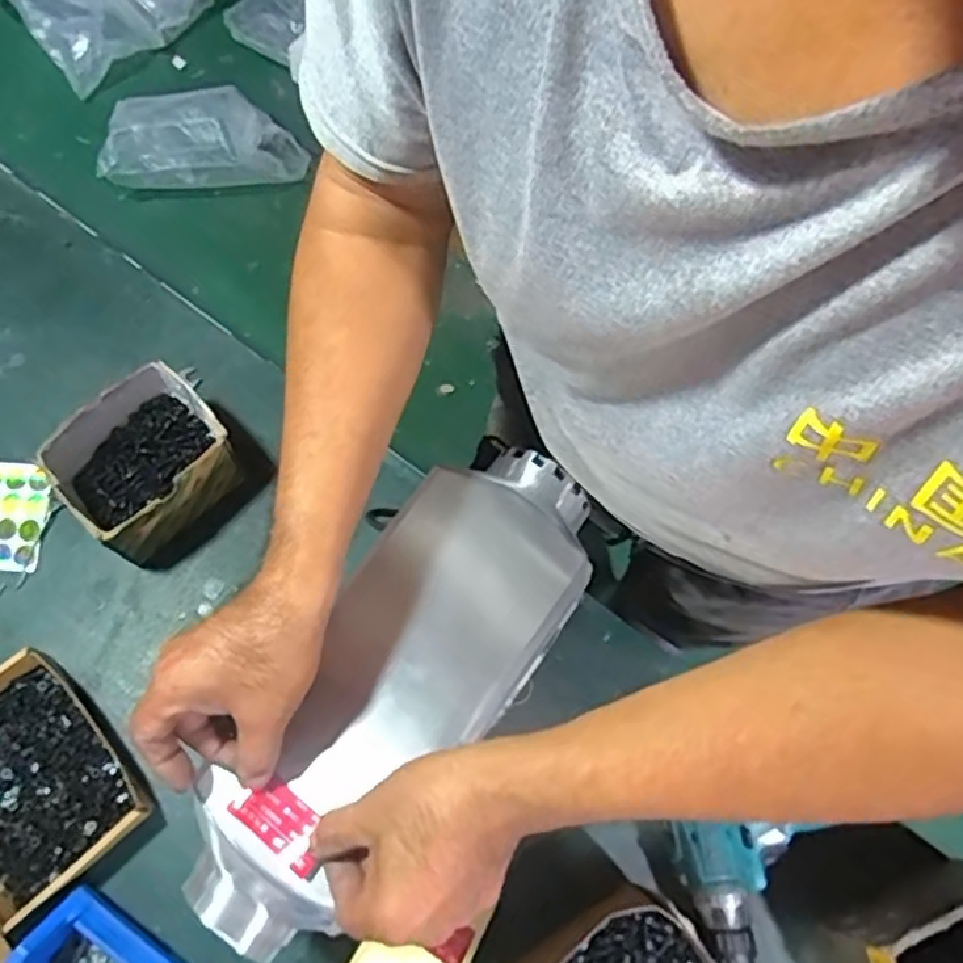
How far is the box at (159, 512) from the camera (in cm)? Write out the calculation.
Endpoints: (71, 515), (206, 401)
True size ≈ 16.4 cm
Apparent size = √((206 − 71)² + (515 − 401)²) = 177 px
Focal length ≈ 770 px
Distance from the camera = focal length × true size ÷ apparent size = 770 × 16.4 ÷ 177 = 71.3 cm
